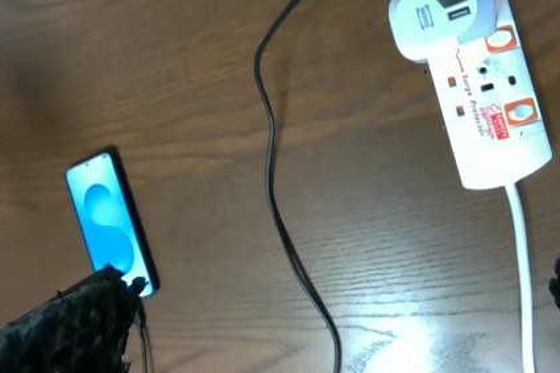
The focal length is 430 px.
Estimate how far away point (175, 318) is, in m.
0.440
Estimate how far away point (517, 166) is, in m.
0.302
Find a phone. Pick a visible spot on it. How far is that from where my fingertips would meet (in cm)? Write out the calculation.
Where the fingertips would meet: pixel (324, 290), depth ~ 9.5 cm
Phone: pixel (96, 179), depth ~ 45.5 cm
Forward = object depth - fingertip depth = 45.5 - 9.5 = 36.0 cm
Right of the fingertips ~ -24.4 cm
Down from the fingertips ~ 1.4 cm
Total distance = sqrt(forward**2 + right**2 + down**2) = sqrt(36.0**2 + (-24.4)**2 + 1.4**2) = 43.5 cm
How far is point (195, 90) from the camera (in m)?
0.419
